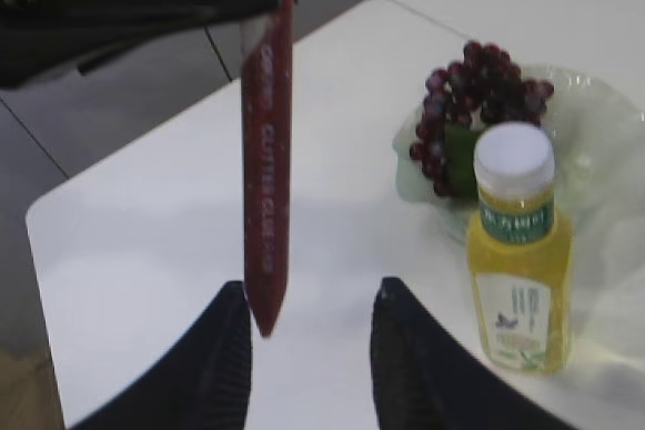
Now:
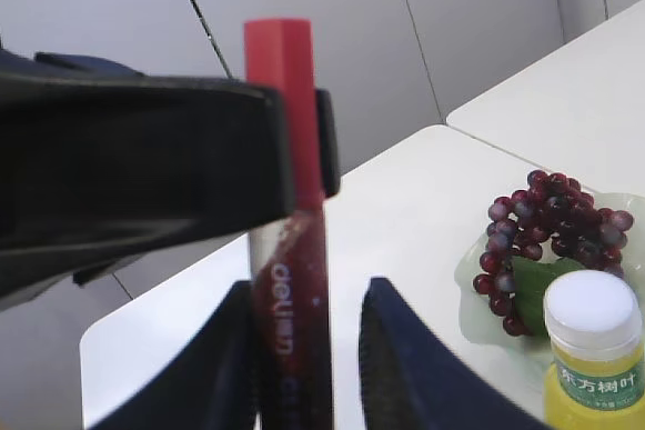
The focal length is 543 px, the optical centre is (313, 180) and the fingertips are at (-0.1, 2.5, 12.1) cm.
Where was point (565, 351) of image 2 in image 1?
[489, 194]
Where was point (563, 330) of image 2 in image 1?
[489, 175]
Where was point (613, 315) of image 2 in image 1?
[532, 159]
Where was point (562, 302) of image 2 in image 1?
[489, 151]
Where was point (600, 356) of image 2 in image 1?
[518, 195]
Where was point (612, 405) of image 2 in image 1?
[524, 239]
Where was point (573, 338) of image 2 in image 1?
[497, 181]
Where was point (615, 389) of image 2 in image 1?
[528, 225]
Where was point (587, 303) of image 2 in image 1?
[512, 153]
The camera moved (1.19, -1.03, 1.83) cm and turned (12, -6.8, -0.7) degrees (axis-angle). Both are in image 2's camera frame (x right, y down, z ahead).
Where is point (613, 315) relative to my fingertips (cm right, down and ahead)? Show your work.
In image 1: (532, 159)
Lens distortion: small, but the point shifts too little to triangulate reliably
Depth ≈ 24.7 cm
Right of the camera ≈ 13.5 cm
Down from the camera ≈ 6.1 cm
Offset = (right, down, depth) − fingertips = (13.5, 6.1, 24.7) − (-0.1, 2.5, 12.1) = (13.6, 3.6, 12.6) cm
Between the fingers? no
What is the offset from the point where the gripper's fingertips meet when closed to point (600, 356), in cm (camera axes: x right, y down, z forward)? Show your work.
In image 1: (518, 195)
Lens distortion: small, but the point shifts too little to triangulate reliably
Depth ≈ 25.0 cm
Right of the camera ≈ 13.0 cm
Down from the camera ≈ 8.0 cm
Offset = (right, down, depth) − fingertips = (13.0, 8.0, 25.0) − (-0.1, 2.5, 12.1) = (13.1, 5.5, 12.9) cm
Between the fingers? no
